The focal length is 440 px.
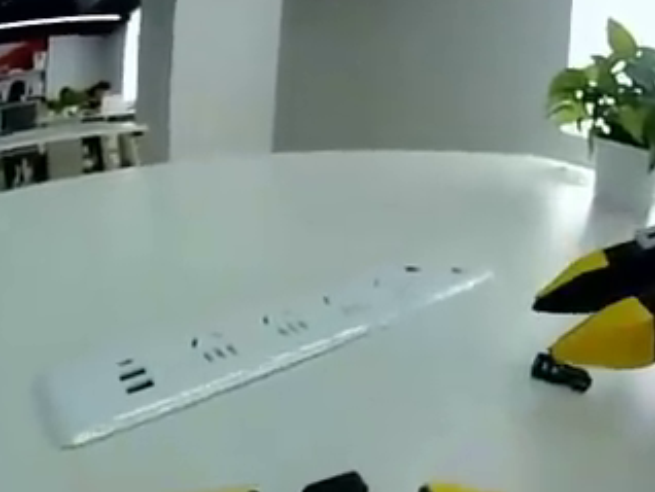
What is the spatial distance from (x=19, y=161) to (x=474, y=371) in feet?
14.006

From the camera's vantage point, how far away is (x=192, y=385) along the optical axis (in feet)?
0.566

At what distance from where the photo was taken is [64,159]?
11.510 ft

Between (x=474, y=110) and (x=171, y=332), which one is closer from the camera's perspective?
(x=171, y=332)

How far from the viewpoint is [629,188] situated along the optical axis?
64.5cm

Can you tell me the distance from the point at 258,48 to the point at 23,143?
1.466 meters

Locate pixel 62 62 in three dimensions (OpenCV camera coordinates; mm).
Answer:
(-3089, -2242, 4127)

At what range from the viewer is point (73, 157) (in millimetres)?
3550

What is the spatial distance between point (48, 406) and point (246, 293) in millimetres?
136

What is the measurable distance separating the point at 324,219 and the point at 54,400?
0.306 meters

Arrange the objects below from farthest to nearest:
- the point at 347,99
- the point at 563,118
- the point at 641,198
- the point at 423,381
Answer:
the point at 347,99, the point at 563,118, the point at 641,198, the point at 423,381

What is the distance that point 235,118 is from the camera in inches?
98.18

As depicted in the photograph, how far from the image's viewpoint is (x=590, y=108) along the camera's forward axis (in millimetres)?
699

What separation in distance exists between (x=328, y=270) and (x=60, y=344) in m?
0.181

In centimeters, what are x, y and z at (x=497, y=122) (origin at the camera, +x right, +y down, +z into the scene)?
(93.3, -69.9, 222.2)

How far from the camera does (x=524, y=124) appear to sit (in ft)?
6.918

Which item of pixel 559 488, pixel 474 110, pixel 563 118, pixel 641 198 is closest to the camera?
pixel 559 488

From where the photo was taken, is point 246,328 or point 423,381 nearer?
point 423,381

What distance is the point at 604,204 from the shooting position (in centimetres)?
70.4

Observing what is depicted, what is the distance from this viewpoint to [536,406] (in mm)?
173

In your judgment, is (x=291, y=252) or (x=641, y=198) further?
(x=641, y=198)

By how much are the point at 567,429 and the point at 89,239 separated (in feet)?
1.189

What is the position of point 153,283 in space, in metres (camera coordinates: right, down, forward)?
(-0.111, 0.022, 0.262)
